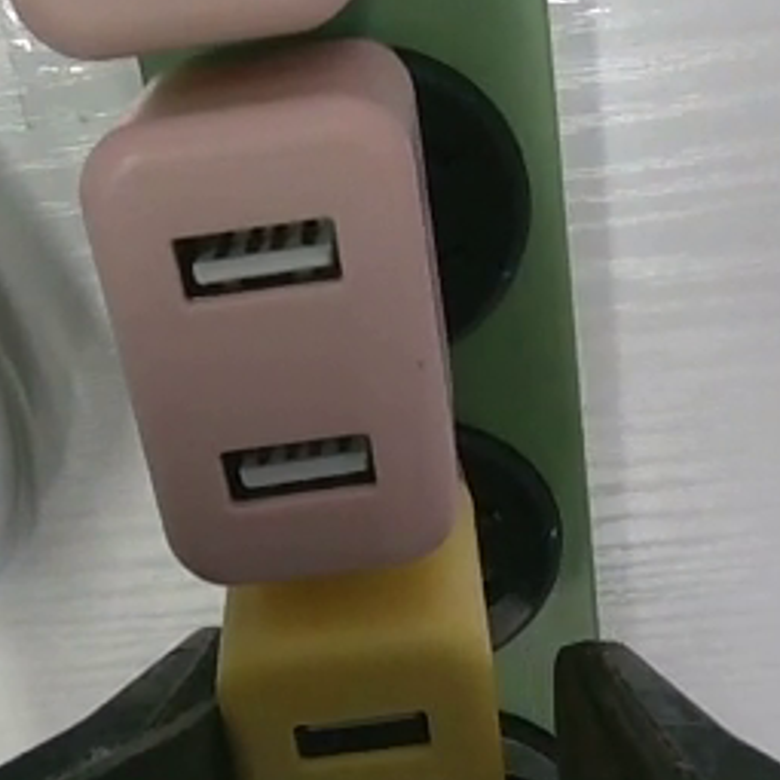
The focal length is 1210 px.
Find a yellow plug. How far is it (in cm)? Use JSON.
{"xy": [359, 689], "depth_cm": 11.3}
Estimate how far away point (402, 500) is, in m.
0.102
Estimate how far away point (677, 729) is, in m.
0.106
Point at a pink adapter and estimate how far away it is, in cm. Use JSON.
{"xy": [258, 215], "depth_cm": 9.0}
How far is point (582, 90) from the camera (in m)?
0.160
